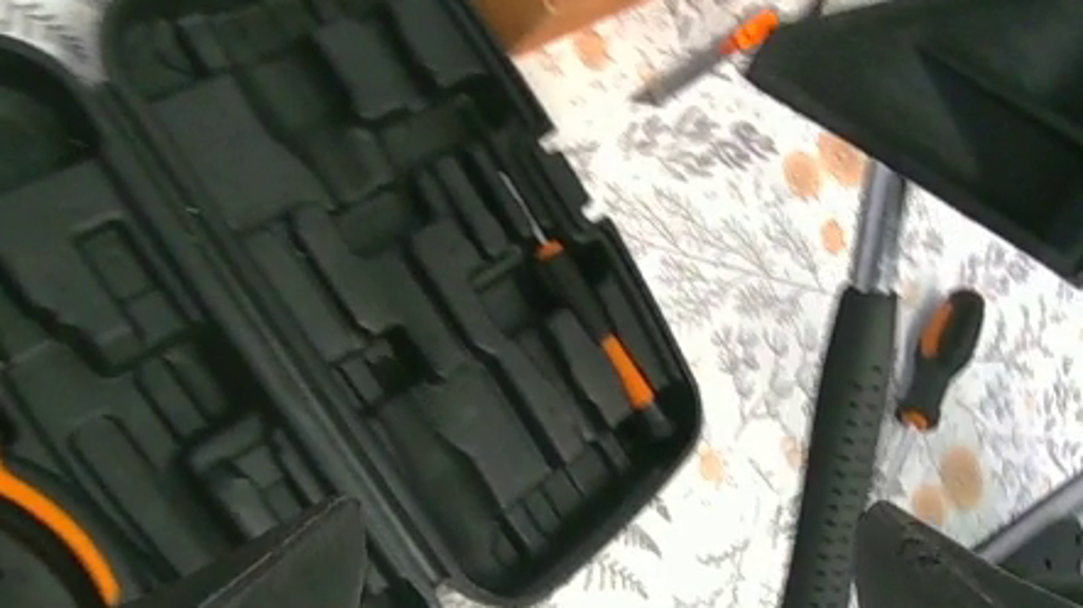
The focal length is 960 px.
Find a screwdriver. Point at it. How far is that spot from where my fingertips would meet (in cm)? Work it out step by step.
Where the fingertips would meet: pixel (603, 521), depth ≈ 14.9 cm
Screwdriver: pixel (554, 263), depth ≈ 39.3 cm
Forward = object depth - fingertip depth = 39.3 - 14.9 = 24.4 cm
Right of the fingertips ≈ -2.6 cm
Down from the fingertips ≈ -7.6 cm
Distance = √(forward² + right² + down²) = √(24.4² + (-2.6)² + (-7.6)²) = 25.7 cm
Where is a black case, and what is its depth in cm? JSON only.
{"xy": [226, 288], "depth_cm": 30.9}
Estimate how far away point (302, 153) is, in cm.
35.1
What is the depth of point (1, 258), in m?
0.279
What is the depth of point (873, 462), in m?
0.230
